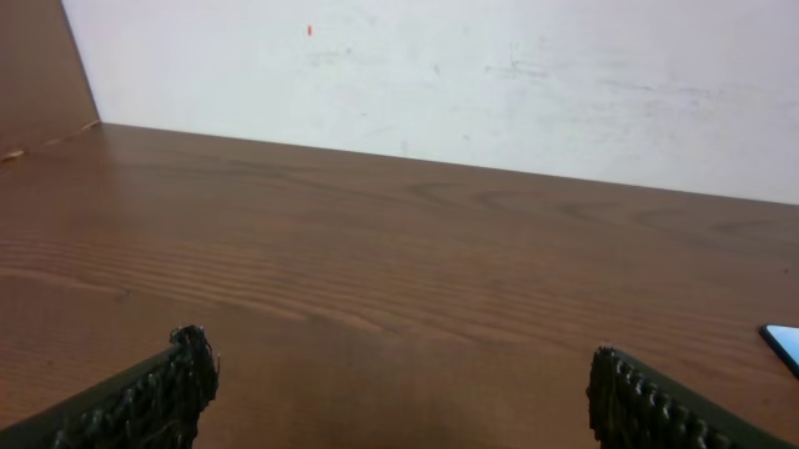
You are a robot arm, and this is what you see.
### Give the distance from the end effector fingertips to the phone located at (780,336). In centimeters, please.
41.2 centimetres

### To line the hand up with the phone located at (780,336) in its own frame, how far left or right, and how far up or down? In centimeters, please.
32.3 centimetres to the right, 16.4 centimetres down

